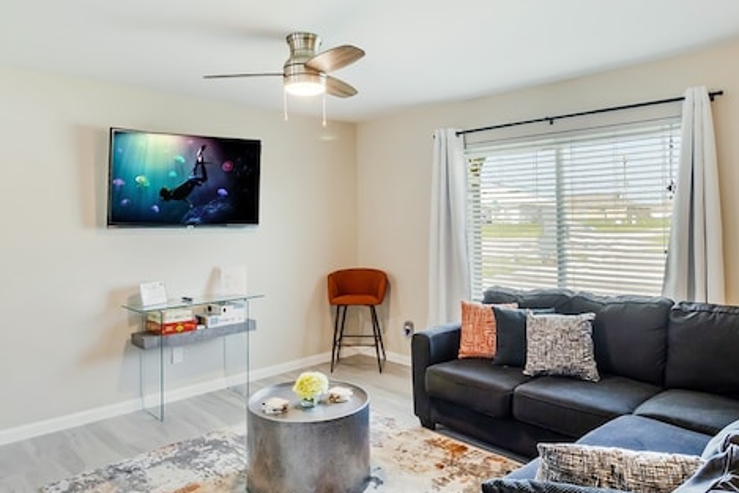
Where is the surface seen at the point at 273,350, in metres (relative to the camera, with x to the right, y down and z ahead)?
(-0.90, 0.97, 4.98)

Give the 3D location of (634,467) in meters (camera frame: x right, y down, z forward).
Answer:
(0.67, 0.55, 1.35)

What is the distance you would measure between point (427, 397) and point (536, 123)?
7.41 ft

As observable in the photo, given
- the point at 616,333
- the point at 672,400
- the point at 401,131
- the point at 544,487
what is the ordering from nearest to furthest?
the point at 544,487 → the point at 672,400 → the point at 616,333 → the point at 401,131

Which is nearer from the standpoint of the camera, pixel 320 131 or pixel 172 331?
pixel 172 331

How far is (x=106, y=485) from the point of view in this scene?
2867mm

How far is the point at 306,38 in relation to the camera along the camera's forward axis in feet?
9.44

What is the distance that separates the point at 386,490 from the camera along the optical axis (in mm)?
2782

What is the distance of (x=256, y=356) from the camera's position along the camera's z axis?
4.85 m

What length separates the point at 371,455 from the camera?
311 cm

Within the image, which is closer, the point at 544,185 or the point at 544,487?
the point at 544,487

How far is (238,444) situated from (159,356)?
4.14ft

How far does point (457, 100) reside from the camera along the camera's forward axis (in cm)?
460

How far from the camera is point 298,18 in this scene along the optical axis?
268cm

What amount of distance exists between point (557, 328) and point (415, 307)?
2.03 m

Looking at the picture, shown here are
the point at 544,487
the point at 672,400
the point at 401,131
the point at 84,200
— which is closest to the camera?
the point at 544,487

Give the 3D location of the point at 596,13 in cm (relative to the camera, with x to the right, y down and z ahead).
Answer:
(115, -119, 267)

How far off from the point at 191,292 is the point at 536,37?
10.5 ft

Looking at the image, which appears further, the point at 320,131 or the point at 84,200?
the point at 320,131

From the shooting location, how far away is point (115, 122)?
3933 mm

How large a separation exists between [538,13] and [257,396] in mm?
2516

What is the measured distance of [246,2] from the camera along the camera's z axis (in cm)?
250

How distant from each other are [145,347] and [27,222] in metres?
1.18
